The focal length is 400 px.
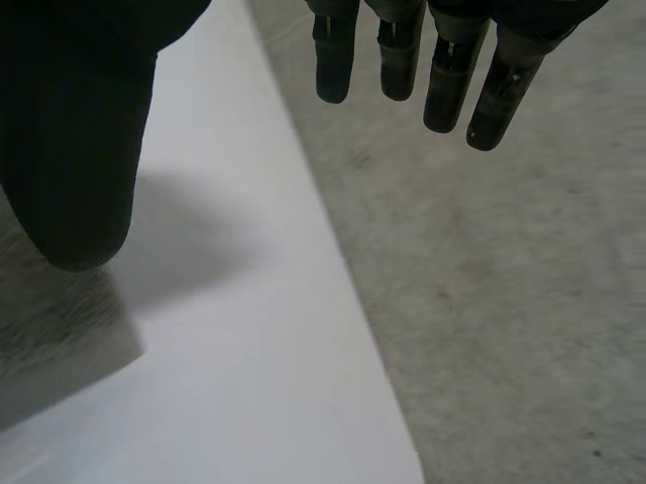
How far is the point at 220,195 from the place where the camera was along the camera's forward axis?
1.254 ft

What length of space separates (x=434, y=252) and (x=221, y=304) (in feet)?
0.939

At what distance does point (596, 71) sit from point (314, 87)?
328mm

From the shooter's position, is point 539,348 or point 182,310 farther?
point 539,348

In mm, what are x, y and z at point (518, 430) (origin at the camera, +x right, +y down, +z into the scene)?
(250, 241, 495)

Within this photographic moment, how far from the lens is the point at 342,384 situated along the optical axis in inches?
17.94

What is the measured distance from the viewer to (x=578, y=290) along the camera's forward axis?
0.456m

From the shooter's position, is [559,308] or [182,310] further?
[559,308]

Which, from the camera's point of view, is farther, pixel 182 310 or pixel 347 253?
pixel 347 253

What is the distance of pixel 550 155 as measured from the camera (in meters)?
0.452

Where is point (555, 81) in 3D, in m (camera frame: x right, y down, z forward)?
(0.266, -0.178, 0.444)

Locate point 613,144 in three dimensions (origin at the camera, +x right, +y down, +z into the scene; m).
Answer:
(0.322, -0.103, 0.431)

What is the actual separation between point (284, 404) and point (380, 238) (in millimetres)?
249

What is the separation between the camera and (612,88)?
42.7 centimetres

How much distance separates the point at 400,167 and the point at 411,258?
11.8cm

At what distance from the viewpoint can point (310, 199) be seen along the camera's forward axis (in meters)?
0.522

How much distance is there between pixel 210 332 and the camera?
0.324 meters

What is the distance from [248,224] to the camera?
15.88 inches

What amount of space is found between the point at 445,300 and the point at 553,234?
148 mm

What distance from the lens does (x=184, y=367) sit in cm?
29.4

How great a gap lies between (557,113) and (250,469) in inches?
18.87
